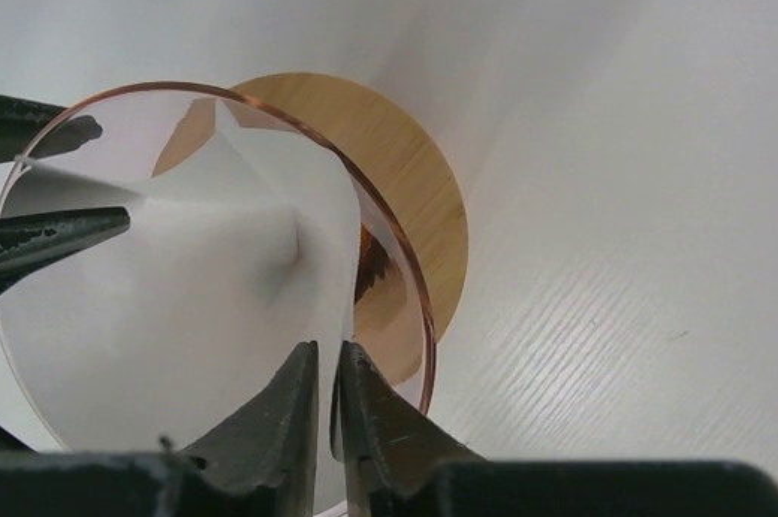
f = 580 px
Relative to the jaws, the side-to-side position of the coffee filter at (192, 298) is 1.6 inches left.
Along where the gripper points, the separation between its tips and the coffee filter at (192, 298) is 1.2 inches.
